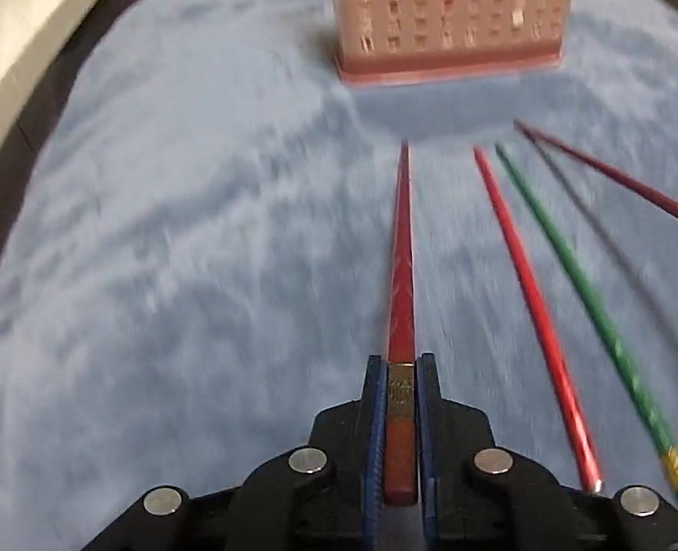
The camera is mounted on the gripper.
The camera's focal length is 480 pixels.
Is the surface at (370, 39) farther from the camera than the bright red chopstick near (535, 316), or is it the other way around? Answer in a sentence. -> Given the surface at (370, 39) and the bright red chopstick near (535, 316), the farther one from the lens is the surface at (370, 39).
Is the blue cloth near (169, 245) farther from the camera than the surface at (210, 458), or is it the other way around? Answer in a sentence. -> Given the blue cloth near (169, 245) and the surface at (210, 458), the farther one from the lens is the blue cloth near (169, 245).
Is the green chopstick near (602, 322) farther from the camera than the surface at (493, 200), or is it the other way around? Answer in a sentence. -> Given the green chopstick near (602, 322) and the surface at (493, 200), the farther one from the lens is the surface at (493, 200).
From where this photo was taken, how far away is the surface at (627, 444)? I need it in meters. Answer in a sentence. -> The surface at (627, 444) appears at a camera distance of 0.175m.
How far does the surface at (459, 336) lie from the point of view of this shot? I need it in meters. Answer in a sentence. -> The surface at (459, 336) has a depth from the camera of 0.213m.
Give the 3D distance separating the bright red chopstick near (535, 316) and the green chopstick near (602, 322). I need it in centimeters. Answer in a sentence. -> From the bright red chopstick near (535, 316) to the green chopstick near (602, 322) it is 3.6cm.
